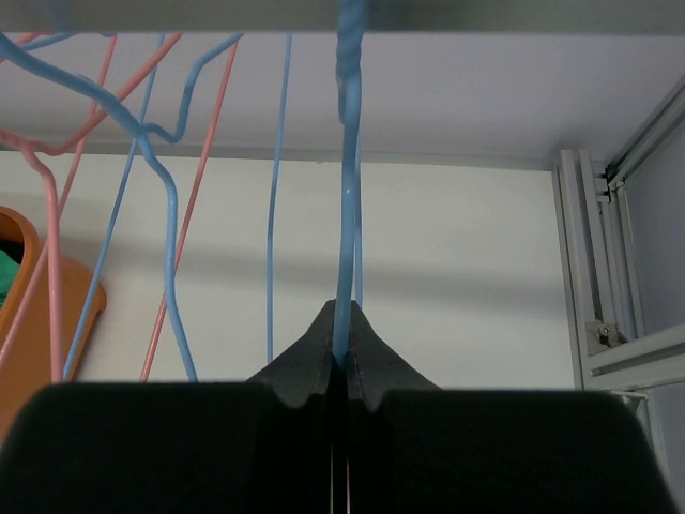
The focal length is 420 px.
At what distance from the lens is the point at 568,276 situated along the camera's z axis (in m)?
0.539

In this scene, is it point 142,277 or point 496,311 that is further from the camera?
point 142,277

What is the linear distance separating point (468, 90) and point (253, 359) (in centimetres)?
44.3

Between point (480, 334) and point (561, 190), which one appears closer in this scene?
point (480, 334)

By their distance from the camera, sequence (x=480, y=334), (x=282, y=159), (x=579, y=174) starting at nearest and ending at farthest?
(x=480, y=334) → (x=579, y=174) → (x=282, y=159)

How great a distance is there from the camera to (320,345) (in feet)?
0.331

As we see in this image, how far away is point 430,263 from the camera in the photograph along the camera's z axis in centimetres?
57.4

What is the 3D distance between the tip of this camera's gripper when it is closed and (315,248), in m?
0.454

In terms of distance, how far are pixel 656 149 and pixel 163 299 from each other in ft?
2.315

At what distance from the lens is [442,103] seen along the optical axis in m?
0.553

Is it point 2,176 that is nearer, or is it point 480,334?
point 480,334

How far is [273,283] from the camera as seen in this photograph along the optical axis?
58.7 centimetres

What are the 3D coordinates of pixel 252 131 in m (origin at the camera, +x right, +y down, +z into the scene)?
(-0.143, -0.205, 0.651)

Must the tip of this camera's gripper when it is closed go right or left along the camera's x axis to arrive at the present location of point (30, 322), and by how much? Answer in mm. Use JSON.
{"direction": "left", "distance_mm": 345}

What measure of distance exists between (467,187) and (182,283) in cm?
43.8

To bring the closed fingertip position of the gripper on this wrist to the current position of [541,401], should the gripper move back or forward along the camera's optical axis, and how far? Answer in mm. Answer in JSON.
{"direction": "back", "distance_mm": 116}

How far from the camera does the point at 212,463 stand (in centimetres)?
3.0

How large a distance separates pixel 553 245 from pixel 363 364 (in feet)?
1.832

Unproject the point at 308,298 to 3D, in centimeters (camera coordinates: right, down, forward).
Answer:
(-4.8, 4.9, 57.3)

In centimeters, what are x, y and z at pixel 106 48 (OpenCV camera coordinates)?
(-30.6, -27.5, 53.2)

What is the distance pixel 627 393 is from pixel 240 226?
52.6 centimetres

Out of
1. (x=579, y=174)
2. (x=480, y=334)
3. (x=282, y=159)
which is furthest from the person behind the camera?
(x=282, y=159)

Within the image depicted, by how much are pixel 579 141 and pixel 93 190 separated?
0.754 m

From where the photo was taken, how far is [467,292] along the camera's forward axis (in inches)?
21.82

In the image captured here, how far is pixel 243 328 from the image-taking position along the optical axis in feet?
1.854

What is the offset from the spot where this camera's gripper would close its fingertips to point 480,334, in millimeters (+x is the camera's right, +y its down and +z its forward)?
(175, 75, 382)

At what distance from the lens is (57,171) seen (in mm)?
705
